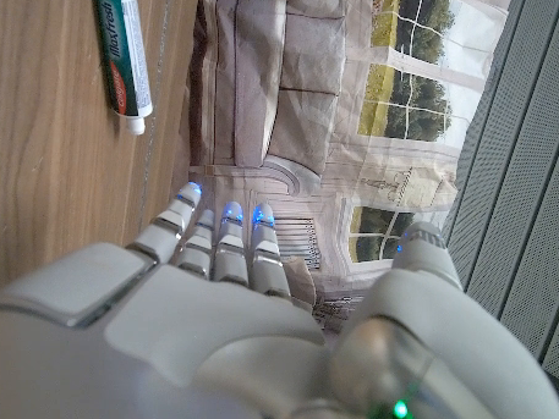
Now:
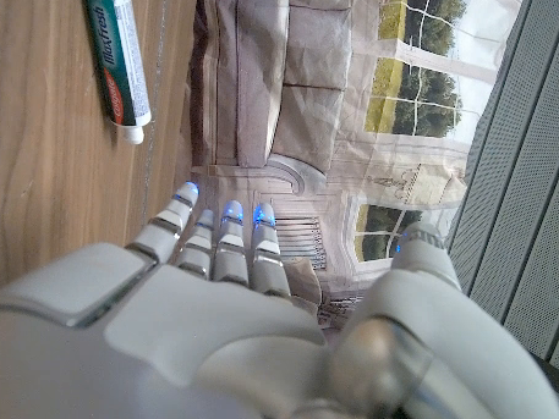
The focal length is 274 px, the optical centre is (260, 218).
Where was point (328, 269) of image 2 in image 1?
[322, 269]
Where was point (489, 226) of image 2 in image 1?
[482, 232]
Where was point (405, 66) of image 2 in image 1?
[396, 72]
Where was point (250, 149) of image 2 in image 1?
[246, 150]
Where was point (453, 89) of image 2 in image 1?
[442, 96]
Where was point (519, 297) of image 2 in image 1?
[511, 299]
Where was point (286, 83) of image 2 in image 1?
[283, 87]
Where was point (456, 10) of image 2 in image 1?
[445, 21]
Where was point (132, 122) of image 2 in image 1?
[135, 113]
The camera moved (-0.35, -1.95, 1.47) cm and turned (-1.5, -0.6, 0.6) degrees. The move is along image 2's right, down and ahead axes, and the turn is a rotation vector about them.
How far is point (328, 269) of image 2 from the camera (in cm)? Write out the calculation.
Same point in image 1: (322, 269)
Lens distortion: small
With the camera's turn undone = (322, 269) rotated by (1.5, 0.6, -0.6) degrees = (325, 261)
Disparity in y = 261 - 269 = -8 px, too small to triangulate
Depth: about 74.1 cm
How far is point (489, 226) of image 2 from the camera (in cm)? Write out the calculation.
Same point in image 1: (482, 232)
Lens distortion: small
With the camera's turn undone = (482, 232) rotated by (1.5, 0.6, -0.6) degrees = (487, 223)
Disparity in y = 223 - 226 = -3 px, too small to triangulate
Depth: about 140.5 cm
